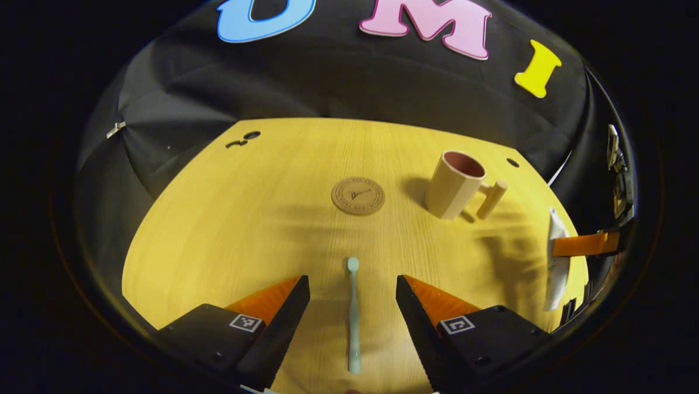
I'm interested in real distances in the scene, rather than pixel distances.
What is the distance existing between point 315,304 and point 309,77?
1.811 feet

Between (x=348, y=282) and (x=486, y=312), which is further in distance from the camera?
(x=348, y=282)

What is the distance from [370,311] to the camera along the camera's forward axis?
18.5 centimetres

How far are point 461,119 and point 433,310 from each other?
23.78 inches

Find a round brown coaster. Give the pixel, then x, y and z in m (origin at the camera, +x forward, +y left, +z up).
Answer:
(357, 196), at (0.324, -0.014, 0.002)

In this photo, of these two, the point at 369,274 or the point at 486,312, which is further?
the point at 369,274

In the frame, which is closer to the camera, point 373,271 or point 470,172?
point 373,271

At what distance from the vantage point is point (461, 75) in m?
0.336

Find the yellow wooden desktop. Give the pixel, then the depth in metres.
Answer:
[245,215], 0.274 metres

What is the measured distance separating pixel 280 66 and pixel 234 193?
0.386m

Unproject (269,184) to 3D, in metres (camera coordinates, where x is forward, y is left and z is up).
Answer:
(0.331, 0.150, 0.025)

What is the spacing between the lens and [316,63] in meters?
0.358

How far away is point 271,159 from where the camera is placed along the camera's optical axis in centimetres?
38.9

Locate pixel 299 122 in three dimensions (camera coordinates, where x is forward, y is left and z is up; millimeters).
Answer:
(532, 159, 266)

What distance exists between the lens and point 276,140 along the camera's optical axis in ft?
1.467

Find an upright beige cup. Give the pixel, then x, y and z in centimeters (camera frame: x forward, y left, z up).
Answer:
(455, 183), at (23.8, -15.2, 2.1)

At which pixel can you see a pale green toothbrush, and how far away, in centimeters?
(353, 315), 17.7 centimeters

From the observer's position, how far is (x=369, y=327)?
16.9 centimetres

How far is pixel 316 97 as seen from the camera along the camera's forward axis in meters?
0.462

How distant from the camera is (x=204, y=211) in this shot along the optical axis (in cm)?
26.6

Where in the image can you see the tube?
[555,262]

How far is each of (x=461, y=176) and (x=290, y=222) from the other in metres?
0.261
